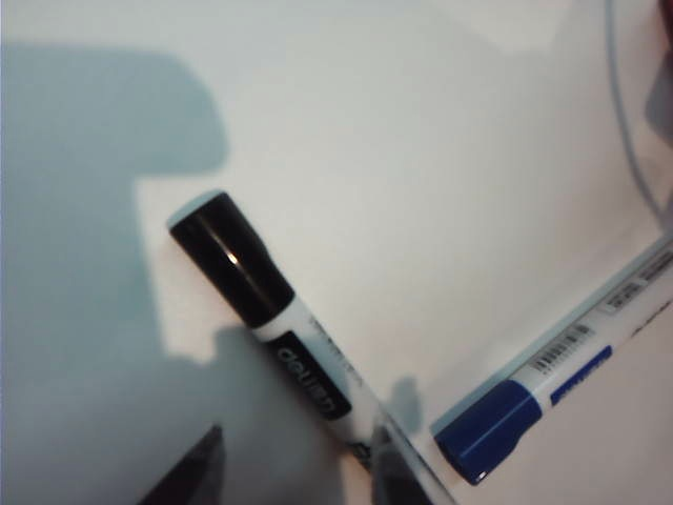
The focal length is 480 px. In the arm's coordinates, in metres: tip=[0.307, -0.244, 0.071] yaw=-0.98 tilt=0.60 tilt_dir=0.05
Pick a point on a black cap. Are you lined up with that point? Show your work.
Black cap: at (216, 234)
Where the gripper would land if lowered straight down: (266, 394)
Error right in the image ≈ -0.016 m
Error up in the image ≈ 0.042 m
Image right, in the arm's axes = (cos(yaw), sin(yaw)) = (cos(-0.98), sin(-0.98)) = (0.557, -0.830)
Image up, in the arm's axes = (-sin(yaw), cos(yaw)) = (0.830, 0.557)
Move = error right · image right + error up · image up = -0.016 · (0.557, -0.830) + 0.042 · (0.830, 0.557) = (0.026, 0.037) m
New position = tip + move = (0.307, -0.244) + (0.026, 0.037) = (0.333, -0.207) m
Length of the move = √(0.026² + 0.037²) = 0.045 m
Lined up (within 0.02 m)? 0.045 ≥ 0.02, so no
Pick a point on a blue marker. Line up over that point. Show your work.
Blue marker: at (485, 433)
Where the gripper would land if lowered straight down: (266, 394)
Error right in the image ≈ 0.064 m
Error up in the image ≈ -0.014 m
Image right, in the arm's axes = (cos(yaw), sin(yaw)) = (cos(-0.98), sin(-0.98)) = (0.557, -0.830)
Image up, in the arm's axes = (-sin(yaw), cos(yaw)) = (0.830, 0.557)
Move = error right · image right + error up · image up = 0.064 · (0.557, -0.830) + (-0.014) · (0.830, 0.557) = (0.024, -0.061) m
New position = tip + move = (0.307, -0.244) + (0.024, -0.061) = (0.331, -0.305) m
Length of the move = √(0.024² + (-0.061)²) = 0.066 m
Lined up already (within 0.02 m)? 0.066 ≥ 0.02, so no
